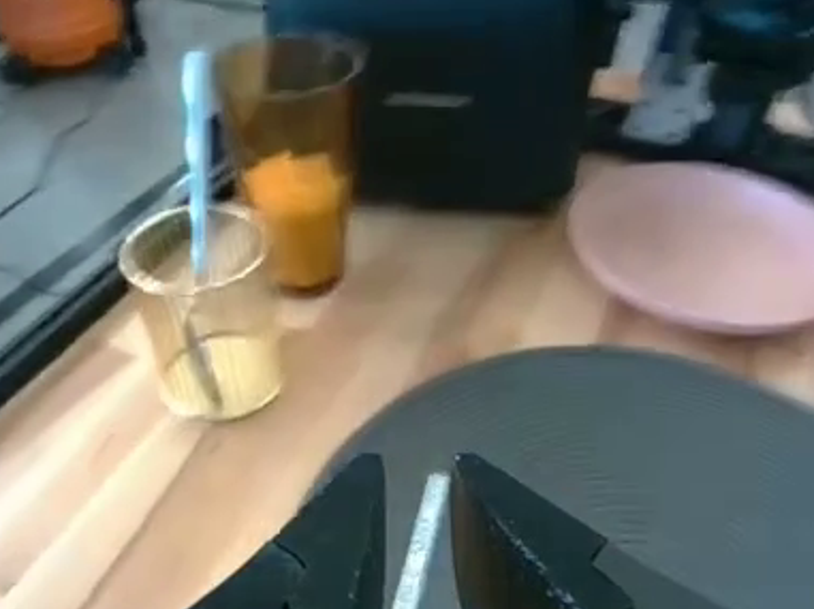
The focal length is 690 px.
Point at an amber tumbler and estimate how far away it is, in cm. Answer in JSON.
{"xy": [285, 75], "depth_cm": 43.9}
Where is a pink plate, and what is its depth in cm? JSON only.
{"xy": [701, 240], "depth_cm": 53.7}
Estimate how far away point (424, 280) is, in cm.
50.9
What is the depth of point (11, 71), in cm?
285.5
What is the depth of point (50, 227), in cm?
210.1
